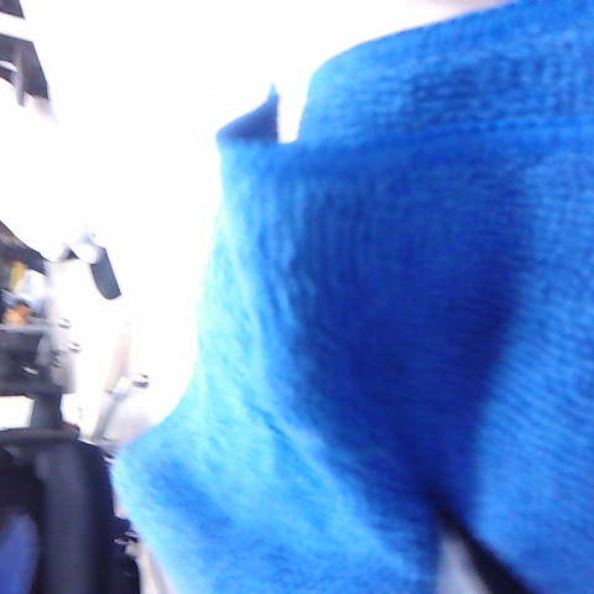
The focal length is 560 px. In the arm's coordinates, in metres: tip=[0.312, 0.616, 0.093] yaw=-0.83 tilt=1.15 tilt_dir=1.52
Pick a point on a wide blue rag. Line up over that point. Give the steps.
Wide blue rag: at (438, 312)
Where the gripper would land: (345, 501)
Gap right in the image: about 0.020 m
Gap up in the image: about 0.035 m
Image right, in the arm's axes = (cos(yaw), sin(yaw)) = (cos(-0.83), sin(-0.83)) = (0.675, -0.738)
Image up, in the arm's axes = (-sin(yaw), cos(yaw)) = (0.738, 0.675)
Move = gap right * image right + gap up * image up = 0.020 * (0.675, -0.738) + 0.035 * (0.738, 0.675) = (0.039, 0.009) m
New position = tip + move = (0.312, 0.616) + (0.039, 0.009) = (0.351, 0.625) m
Distance to move = sqrt(0.039^2 + 0.009^2) = 0.040 m
Lined up before moving (within 0.02 m)? 0.040 >= 0.02, so no
